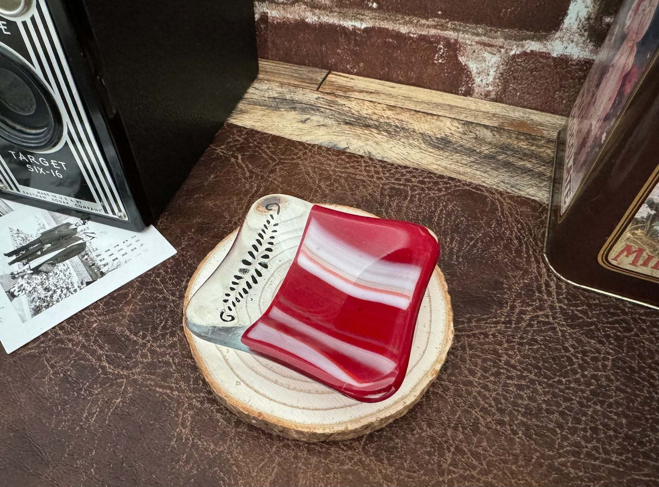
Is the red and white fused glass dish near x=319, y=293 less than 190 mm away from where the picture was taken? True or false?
False
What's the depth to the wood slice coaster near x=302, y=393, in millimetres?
About 250 mm
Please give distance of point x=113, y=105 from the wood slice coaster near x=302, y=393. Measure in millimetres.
About 137 mm
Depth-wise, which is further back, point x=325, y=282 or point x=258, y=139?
Point x=258, y=139
